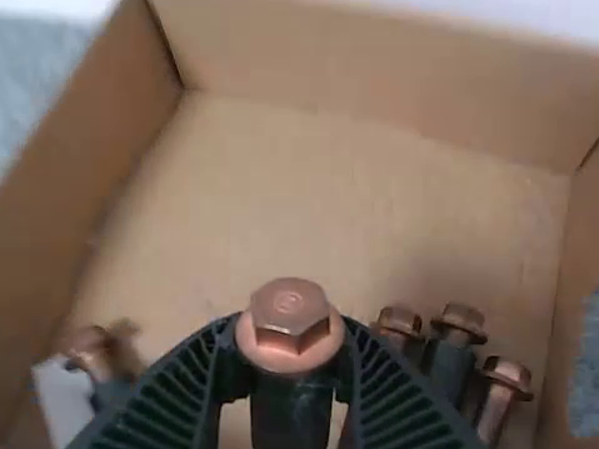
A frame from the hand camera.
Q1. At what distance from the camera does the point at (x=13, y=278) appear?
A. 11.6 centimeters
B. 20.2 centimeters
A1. B.

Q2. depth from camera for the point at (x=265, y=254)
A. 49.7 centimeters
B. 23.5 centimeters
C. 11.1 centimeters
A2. B.

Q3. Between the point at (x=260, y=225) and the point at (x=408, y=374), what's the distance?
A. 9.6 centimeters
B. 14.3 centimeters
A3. B.

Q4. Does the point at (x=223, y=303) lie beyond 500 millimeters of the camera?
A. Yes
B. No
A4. B.

